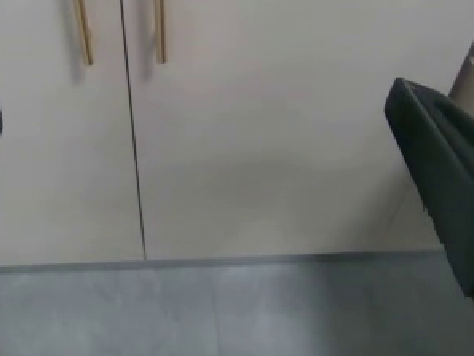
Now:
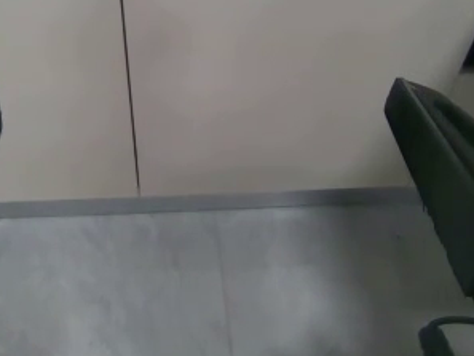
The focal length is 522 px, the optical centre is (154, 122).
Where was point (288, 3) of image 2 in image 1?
[269, 120]
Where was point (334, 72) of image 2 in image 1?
[310, 167]
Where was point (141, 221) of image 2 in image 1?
[146, 275]
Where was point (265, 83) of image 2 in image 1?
[252, 176]
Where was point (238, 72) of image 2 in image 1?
[229, 168]
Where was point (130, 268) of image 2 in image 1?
[137, 320]
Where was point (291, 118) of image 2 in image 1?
[275, 200]
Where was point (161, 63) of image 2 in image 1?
[165, 163]
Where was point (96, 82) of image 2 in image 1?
[110, 177]
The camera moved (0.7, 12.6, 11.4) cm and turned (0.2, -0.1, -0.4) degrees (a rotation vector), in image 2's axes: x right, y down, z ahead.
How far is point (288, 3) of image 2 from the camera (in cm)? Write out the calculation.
Same point in image 1: (269, 120)
Lens distortion: small
Without the rotation = (269, 120) rotated by (-0.2, 0.1, 0.4) degrees = (270, 123)
Parallax in y = 123 - 3 = 120 px
Pixels from centre = 123 - 122 = 1 px
Depth = (focal length * move down - pixels from centre * move ahead) / parallax = (522 * 12.6 - 1 * 11.4) / 120 = (6577.2 - 11.4) / 120 = 6565.8 / 120 = 54.7 cm
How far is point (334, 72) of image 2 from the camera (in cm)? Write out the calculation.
Same point in image 1: (310, 167)
Lens distortion: small
Without the rotation = (310, 167) rotated by (-0.2, 0.1, 0.4) degrees = (311, 170)
Parallax in y = 170 - 72 = 98 px
Pixels from centre = 170 - 122 = 48 px
Depth = (focal length * move down - pixels from centre * move ahead) / parallax = (522 * 12.6 - 48 * 11.4) / 98 = (6577.2 - 547.2) / 98 = 6030 / 98 = 61.5 cm
